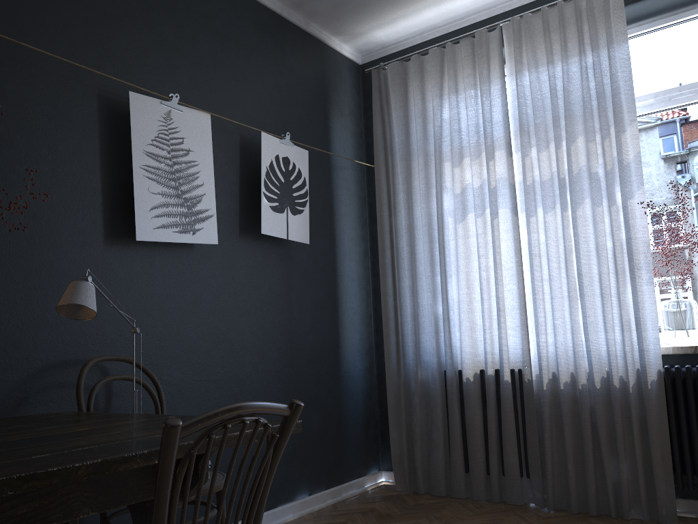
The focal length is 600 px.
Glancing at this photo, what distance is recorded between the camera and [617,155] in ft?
10.3

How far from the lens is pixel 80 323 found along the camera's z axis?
7.98 ft

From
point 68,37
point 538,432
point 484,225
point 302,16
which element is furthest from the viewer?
point 302,16

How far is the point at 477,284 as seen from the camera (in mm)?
3611

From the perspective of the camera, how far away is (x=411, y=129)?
13.0 ft

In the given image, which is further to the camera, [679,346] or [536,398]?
[536,398]

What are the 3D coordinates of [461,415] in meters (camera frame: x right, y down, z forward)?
(0.67, 0.85, 3.59)

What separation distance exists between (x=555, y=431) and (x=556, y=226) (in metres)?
1.11

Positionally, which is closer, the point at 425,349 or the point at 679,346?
the point at 679,346

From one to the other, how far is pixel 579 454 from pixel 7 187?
2.94 metres

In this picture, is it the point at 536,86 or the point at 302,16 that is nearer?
the point at 536,86

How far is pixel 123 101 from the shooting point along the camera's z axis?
2714mm

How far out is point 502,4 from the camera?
378 centimetres

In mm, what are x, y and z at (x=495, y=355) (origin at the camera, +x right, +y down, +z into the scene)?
(855, 489, 3517)

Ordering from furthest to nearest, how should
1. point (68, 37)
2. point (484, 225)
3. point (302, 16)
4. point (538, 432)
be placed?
1. point (302, 16)
2. point (484, 225)
3. point (538, 432)
4. point (68, 37)

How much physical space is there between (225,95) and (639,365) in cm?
257

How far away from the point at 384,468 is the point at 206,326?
1.77 meters

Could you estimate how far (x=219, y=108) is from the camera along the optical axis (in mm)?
3197

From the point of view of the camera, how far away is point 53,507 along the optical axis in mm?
1274

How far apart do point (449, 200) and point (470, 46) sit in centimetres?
96

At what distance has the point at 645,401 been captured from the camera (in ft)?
9.73

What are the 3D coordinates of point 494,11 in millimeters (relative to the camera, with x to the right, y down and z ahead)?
(918, -1641, 3812)

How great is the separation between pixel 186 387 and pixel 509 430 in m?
1.77
